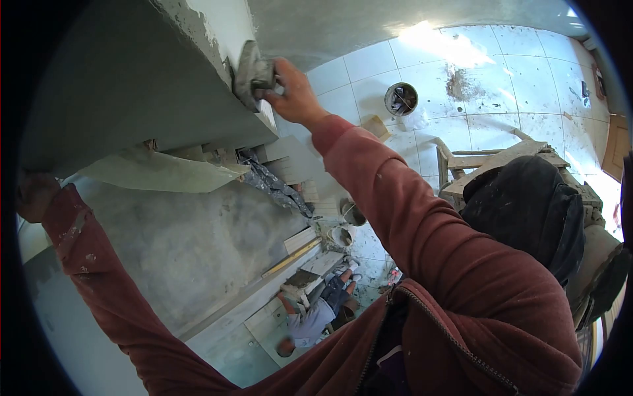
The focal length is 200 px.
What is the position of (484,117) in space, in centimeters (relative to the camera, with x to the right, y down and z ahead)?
(126.3, -68.4, 114.8)

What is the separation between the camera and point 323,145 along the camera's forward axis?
27.9 centimetres

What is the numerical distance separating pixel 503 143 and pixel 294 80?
5.745 feet

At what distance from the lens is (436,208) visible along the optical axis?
20.6cm

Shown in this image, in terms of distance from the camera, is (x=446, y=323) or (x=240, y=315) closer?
(x=446, y=323)

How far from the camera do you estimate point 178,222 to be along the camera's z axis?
1583mm

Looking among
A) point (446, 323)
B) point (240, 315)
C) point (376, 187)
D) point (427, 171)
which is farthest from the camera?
point (240, 315)

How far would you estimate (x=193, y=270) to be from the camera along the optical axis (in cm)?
163.1

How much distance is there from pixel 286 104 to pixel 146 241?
6.635 feet

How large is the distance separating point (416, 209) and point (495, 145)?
65.44 inches

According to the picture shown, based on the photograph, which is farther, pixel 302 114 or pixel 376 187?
pixel 302 114

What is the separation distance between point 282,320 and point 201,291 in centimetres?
124.6

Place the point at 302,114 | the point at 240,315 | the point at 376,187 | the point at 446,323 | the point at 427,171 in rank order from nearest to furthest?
the point at 446,323, the point at 376,187, the point at 302,114, the point at 427,171, the point at 240,315

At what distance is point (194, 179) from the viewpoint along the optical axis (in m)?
0.552

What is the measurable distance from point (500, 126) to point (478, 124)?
217mm

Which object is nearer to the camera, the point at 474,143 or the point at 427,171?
the point at 474,143

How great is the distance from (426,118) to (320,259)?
81.71 inches

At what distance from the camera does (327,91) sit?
77.94 inches

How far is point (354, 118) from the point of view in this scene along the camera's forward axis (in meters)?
1.884

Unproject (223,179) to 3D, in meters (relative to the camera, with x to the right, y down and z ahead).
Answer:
(-0.368, -0.082, 0.658)

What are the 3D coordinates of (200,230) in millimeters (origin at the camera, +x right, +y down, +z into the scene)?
(-1253, 273, 1727)

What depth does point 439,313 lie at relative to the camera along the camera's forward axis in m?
0.108

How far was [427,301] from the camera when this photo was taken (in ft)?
0.400
